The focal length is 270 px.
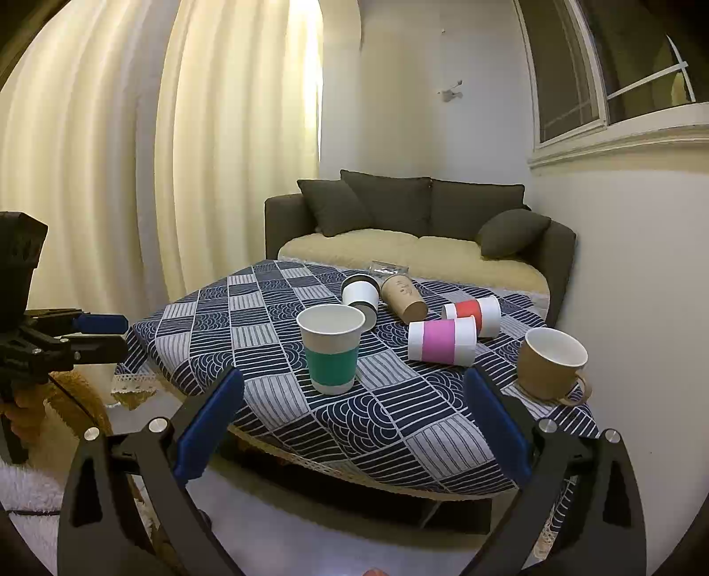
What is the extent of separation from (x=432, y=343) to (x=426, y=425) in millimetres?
116

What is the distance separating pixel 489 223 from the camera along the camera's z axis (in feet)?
3.74

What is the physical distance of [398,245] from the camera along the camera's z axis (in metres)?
1.19

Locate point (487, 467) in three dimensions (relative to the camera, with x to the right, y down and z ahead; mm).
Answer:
(149, 189, 226)

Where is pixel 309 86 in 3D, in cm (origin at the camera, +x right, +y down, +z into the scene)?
(-30.2, -149.8, 151.8)

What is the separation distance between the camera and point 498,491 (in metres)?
0.23

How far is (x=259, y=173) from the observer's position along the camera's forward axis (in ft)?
4.35

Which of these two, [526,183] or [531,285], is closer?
[531,285]

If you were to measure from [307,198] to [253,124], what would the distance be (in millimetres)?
538

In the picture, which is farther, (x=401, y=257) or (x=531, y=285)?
(x=401, y=257)

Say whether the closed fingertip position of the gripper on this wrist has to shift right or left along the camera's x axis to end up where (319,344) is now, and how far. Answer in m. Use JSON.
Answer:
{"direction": "left", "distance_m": 0.035}

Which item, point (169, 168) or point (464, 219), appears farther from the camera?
point (464, 219)

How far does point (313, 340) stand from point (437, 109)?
1.67 meters

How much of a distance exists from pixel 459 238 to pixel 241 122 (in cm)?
130.6

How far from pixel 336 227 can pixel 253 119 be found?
2.501ft

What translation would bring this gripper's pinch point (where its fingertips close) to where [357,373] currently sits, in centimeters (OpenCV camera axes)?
(0.7, 6.9, 22.3)

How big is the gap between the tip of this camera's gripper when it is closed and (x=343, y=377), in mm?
185

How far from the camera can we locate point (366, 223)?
1443mm

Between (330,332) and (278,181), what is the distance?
4.815ft

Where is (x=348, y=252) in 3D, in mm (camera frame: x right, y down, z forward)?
(-12, -173, 1110)

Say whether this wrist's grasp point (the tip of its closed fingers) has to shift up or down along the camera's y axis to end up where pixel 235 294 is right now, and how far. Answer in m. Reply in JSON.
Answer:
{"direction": "up", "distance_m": 0.036}

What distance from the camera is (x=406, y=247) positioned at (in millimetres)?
1184

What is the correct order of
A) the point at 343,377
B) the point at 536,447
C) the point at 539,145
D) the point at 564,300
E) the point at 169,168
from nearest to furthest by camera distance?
the point at 536,447
the point at 343,377
the point at 169,168
the point at 564,300
the point at 539,145

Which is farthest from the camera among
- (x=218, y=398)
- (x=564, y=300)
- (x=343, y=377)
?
(x=564, y=300)

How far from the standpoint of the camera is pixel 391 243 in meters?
1.22

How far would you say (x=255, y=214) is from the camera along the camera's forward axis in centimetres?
137.1

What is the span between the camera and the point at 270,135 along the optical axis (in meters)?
1.33
